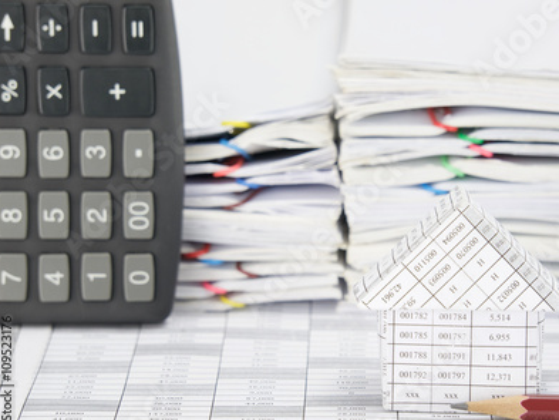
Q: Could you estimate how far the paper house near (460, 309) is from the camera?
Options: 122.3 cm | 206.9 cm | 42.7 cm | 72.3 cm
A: 42.7 cm
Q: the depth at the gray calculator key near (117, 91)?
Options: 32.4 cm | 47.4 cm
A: 47.4 cm
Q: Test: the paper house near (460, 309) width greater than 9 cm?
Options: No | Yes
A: No
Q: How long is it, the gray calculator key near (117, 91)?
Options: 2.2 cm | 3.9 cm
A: 2.2 cm
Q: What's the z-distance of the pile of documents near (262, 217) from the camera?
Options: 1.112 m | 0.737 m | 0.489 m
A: 0.489 m
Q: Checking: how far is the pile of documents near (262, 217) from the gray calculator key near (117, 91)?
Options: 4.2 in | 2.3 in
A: 2.3 in
